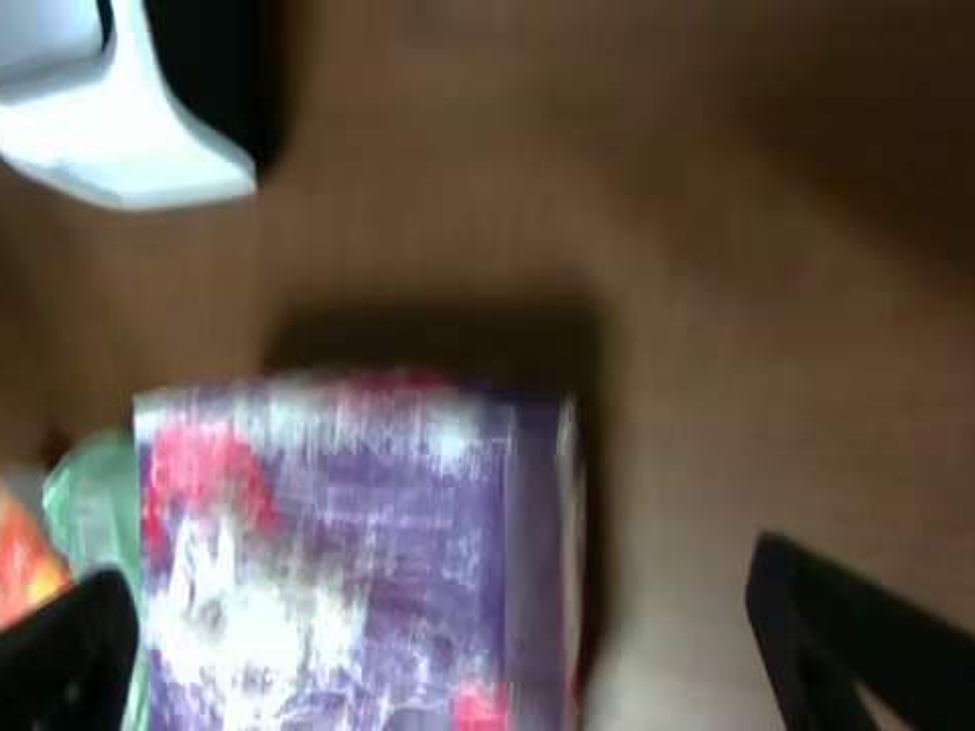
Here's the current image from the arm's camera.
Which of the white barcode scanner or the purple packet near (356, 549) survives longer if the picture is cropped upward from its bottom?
the white barcode scanner
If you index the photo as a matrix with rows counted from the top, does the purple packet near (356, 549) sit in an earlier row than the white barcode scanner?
no
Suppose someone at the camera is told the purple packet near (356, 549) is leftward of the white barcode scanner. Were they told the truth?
no
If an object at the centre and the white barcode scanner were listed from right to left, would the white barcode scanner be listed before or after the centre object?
after
